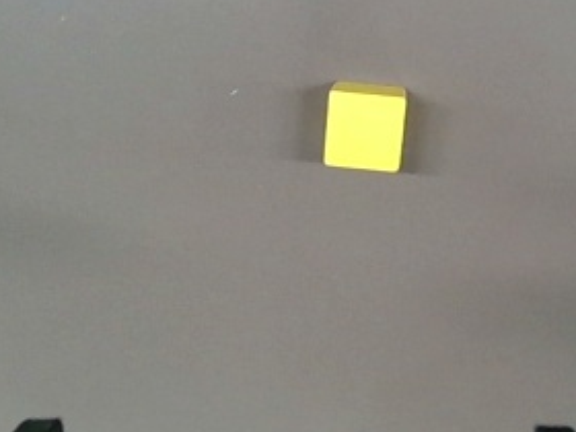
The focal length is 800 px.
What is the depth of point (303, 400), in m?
0.613
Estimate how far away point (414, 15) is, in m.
0.541
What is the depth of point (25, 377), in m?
0.623
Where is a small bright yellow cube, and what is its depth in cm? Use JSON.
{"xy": [365, 112], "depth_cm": 51.2}
